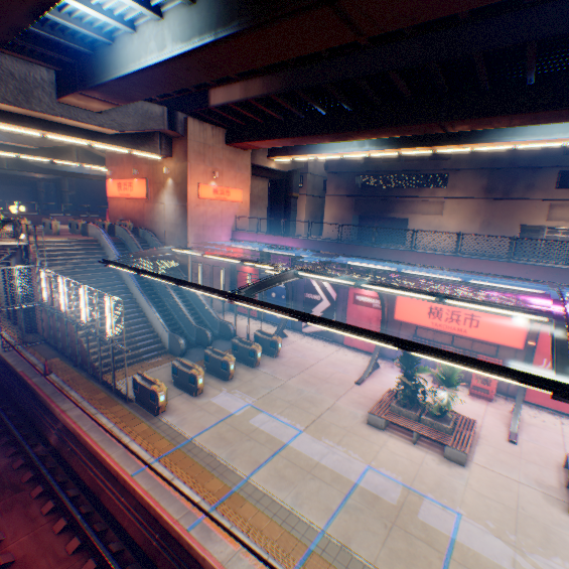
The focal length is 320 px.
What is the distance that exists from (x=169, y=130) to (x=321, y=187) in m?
30.2

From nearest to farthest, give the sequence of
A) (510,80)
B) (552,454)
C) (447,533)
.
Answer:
(447,533)
(552,454)
(510,80)

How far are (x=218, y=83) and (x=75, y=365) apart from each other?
56.5 feet

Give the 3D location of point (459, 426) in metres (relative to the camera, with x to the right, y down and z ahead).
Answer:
(7.32, 5.93, 13.12)

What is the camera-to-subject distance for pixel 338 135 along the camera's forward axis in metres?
20.2

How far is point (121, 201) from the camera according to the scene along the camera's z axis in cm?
3008

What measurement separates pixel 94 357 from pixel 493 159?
3875cm

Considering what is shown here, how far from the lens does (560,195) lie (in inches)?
1161

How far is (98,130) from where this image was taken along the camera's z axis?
1991cm

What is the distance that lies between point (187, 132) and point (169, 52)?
40.3ft

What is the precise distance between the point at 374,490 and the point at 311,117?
2046cm

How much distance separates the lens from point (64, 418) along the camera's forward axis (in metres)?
13.8

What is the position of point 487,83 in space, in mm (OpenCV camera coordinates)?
(9583, -9460, 14819)

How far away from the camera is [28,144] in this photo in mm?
27877

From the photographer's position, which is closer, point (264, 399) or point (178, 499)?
point (178, 499)

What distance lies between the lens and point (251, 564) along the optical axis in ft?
27.1

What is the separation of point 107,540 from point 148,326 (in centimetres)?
1236

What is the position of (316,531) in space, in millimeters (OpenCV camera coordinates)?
(939, 7081, 9175)

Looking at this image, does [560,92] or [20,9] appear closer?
[20,9]

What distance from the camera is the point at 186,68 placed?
1227 cm

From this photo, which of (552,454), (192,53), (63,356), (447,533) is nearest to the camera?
(447,533)

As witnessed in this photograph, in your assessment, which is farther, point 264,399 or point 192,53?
point 264,399

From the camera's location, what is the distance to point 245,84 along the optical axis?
1945 cm
